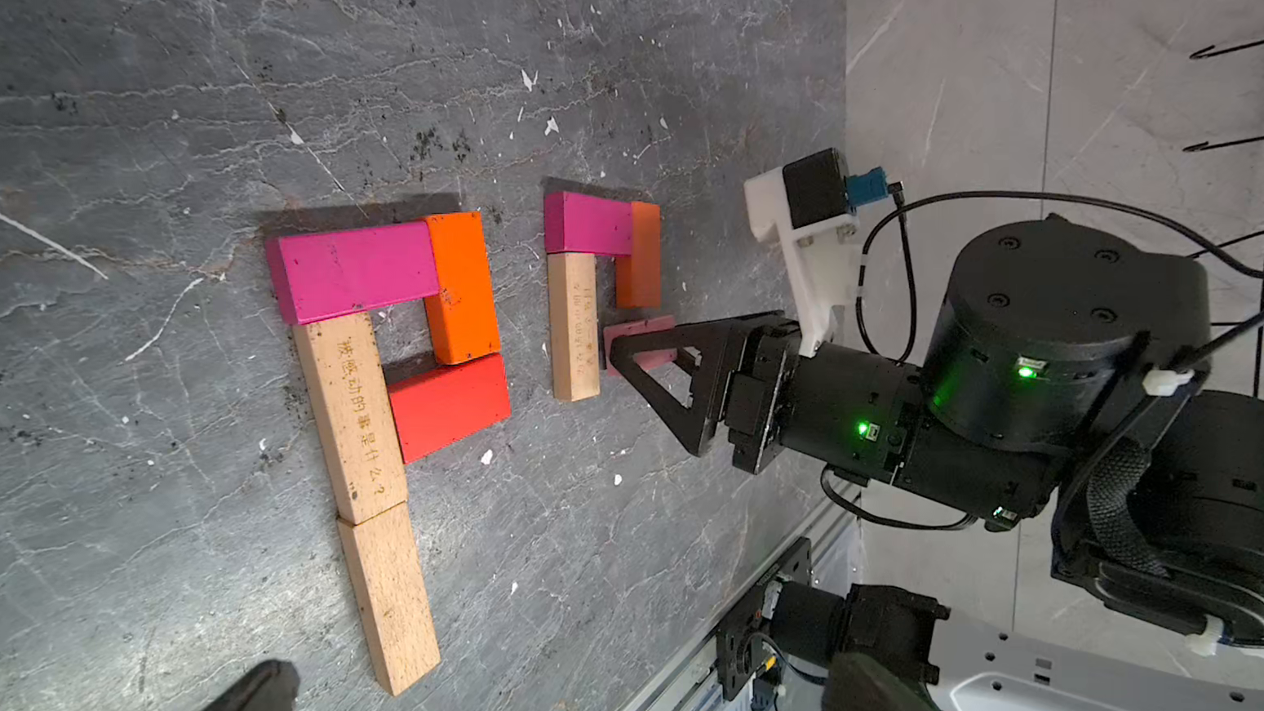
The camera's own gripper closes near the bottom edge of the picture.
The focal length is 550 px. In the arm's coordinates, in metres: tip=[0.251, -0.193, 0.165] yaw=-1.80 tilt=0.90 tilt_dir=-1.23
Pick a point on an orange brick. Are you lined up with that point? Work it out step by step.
Orange brick: at (464, 329)
Going straight down, the gripper lands at: (262, 529)
Offset right in the picture ≈ 0.077 m
Offset up in the picture ≈ 0.071 m
Picture right, in the arm's axes = (cos(yaw), sin(yaw)) = (cos(-1.80), sin(-1.80)) = (-0.227, -0.974)
Picture up, in the arm's axes = (-sin(yaw), cos(yaw)) = (0.974, -0.227)
Move = offset right × picture right + offset up × picture up = 0.077 × (-0.227, -0.974) + 0.071 × (0.974, -0.227) = (0.052, -0.091) m
Target = tip + move = (0.251, -0.193) + (0.052, -0.091) = (0.303, -0.284) m
Length of the move = √(0.052² + (-0.091)²) = 0.105 m
Lined up (within 0.02 m)? 0.105 ≥ 0.02, so no
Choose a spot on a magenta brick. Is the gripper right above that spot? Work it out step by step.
Magenta brick: at (339, 274)
Going straight down, the gripper lands at: (262, 529)
Offset right in the picture ≈ 0.021 m
Offset up in the picture ≈ 0.086 m
Picture right, in the arm's axes = (cos(yaw), sin(yaw)) = (cos(-1.80), sin(-1.80)) = (-0.227, -0.974)
Picture up, in the arm's axes = (-sin(yaw), cos(yaw)) = (0.974, -0.227)
Move = offset right × picture right + offset up × picture up = 0.021 × (-0.227, -0.974) + 0.086 × (0.974, -0.227) = (0.079, -0.040) m
Target = tip + move = (0.251, -0.193) + (0.079, -0.040) = (0.330, -0.233) m
Length of the move = √(0.079² + (-0.040)²) = 0.089 m
Lined up (within 0.02 m)? 0.089 ≥ 0.02, so no
